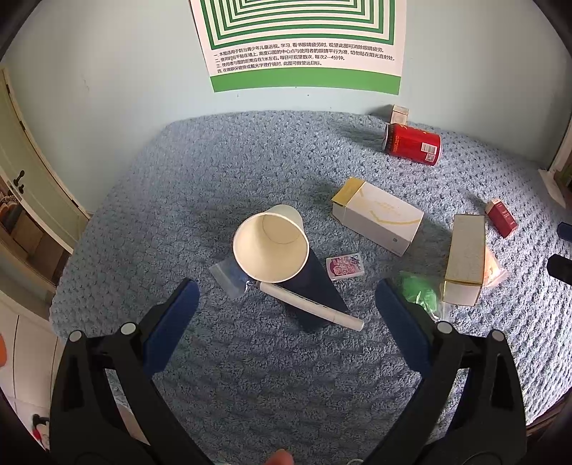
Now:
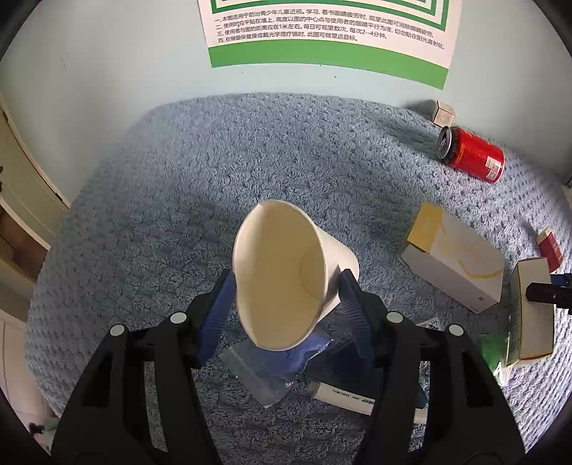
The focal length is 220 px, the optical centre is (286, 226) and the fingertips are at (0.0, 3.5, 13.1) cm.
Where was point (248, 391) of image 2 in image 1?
[225, 295]
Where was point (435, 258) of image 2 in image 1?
[350, 209]
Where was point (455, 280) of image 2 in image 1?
[370, 226]
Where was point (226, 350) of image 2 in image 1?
[214, 268]
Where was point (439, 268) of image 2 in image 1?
[356, 217]
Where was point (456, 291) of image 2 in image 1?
[374, 235]
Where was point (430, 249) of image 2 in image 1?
[346, 203]
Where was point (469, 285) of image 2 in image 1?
[381, 228]
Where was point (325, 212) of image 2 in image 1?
[284, 190]
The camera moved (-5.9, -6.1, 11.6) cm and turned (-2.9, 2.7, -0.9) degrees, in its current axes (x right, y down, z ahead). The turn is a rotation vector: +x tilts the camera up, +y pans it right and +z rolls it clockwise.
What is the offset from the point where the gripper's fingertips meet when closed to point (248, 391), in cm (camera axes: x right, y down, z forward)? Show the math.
Same point in image 1: (225, 295)
Lens distortion: too large to triangulate
Estimated depth: about 13.8 cm
Right of the camera: about -3.0 cm
Down from the camera: about 13.2 cm
From the fingertips = (right, down, depth) - fingertips = (-3.0, 13.2, 13.8) - (0.0, 3.5, 13.1) = (-3.0, 9.7, 0.7) cm
Between the fingers? no
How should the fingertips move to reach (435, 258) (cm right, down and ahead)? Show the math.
Same point in image 1: (350, 209)
Lens distortion: too large to triangulate
Estimated depth: about 15.5 cm
Right of the camera: about 12.7 cm
Down from the camera: about 2.7 cm
From the fingertips = (right, down, depth) - fingertips = (12.7, 2.7, 15.5) - (0.0, 3.5, 13.1) = (12.7, -0.8, 2.4) cm
Between the fingers? no
